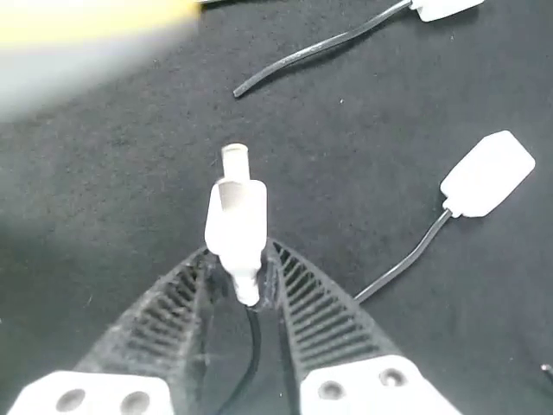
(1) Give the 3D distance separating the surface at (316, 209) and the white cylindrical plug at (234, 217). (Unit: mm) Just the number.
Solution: 115
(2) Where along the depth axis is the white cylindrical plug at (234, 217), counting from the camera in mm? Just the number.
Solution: 121
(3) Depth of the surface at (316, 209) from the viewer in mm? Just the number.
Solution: 229
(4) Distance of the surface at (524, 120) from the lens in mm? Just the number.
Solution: 256
